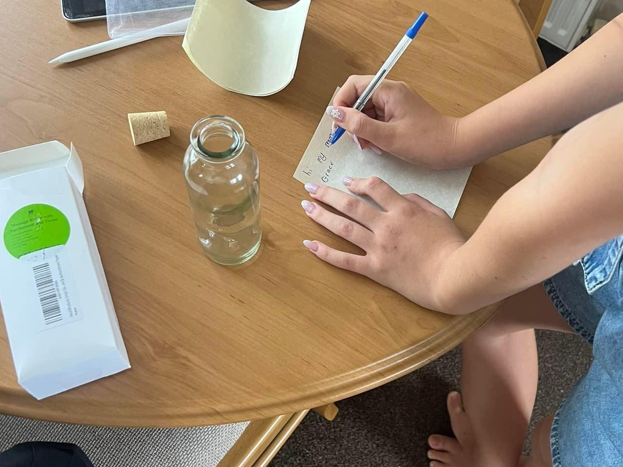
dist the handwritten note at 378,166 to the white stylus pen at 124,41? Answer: Close to 25.6 cm.
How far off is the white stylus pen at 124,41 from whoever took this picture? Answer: It's roughly 90.6 cm from the lens.
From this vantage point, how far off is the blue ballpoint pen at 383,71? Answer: 86.8 cm.
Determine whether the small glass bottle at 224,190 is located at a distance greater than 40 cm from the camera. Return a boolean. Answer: true
